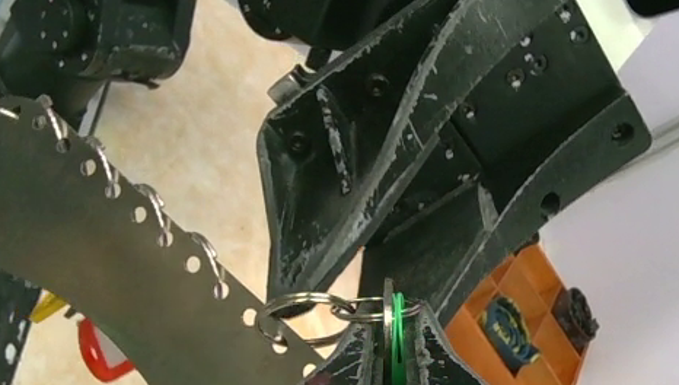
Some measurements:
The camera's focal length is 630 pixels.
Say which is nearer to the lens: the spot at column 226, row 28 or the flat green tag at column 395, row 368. flat green tag at column 395, row 368
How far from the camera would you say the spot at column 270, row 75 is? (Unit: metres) 0.722
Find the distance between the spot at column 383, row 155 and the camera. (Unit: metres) 0.157
